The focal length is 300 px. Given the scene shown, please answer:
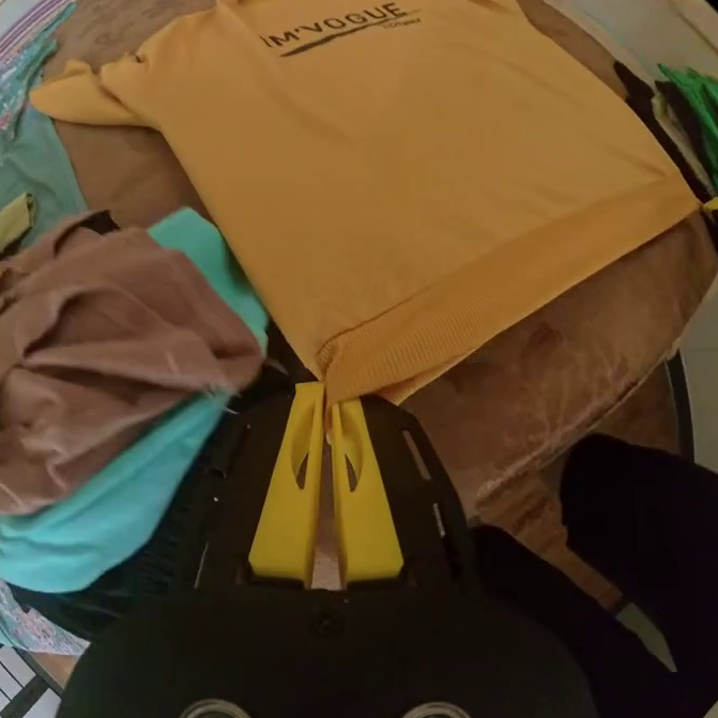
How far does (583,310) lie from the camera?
27.5 cm

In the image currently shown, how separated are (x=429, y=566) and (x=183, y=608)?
55mm

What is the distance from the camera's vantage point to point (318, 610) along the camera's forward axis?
0.144 feet

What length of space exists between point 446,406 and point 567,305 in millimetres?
173

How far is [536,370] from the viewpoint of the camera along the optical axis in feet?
0.873

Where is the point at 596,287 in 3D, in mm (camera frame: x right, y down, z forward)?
(267, -86, 279)

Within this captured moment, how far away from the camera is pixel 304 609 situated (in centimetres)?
4.4

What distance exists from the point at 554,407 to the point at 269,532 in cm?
29.0

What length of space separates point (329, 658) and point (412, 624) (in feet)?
0.055

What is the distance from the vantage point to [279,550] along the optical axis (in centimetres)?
6.0

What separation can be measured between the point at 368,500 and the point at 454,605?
36 mm

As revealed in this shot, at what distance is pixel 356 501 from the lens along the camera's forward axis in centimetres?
7.5

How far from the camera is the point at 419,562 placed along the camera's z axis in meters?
0.060

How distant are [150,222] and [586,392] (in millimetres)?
505

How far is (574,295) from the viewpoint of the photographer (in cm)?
27.7

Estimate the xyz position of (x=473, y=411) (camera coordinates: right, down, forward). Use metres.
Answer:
(0.104, 0.046, 0.262)

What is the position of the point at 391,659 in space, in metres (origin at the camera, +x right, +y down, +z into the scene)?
(0.007, 0.052, 0.036)

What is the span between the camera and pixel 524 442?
10.04 inches
